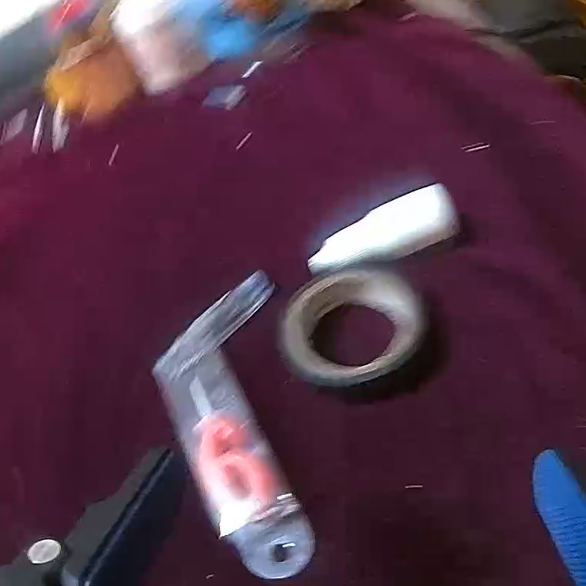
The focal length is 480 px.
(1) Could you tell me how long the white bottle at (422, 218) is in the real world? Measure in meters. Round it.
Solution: 0.08 meters
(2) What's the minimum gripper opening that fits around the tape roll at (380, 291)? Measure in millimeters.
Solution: 63 millimeters
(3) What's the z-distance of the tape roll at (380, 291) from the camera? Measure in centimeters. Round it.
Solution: 21 centimeters
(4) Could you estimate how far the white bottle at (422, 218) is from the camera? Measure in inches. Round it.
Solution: 8 inches
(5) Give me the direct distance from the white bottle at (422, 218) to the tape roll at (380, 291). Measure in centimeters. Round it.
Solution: 4 centimeters
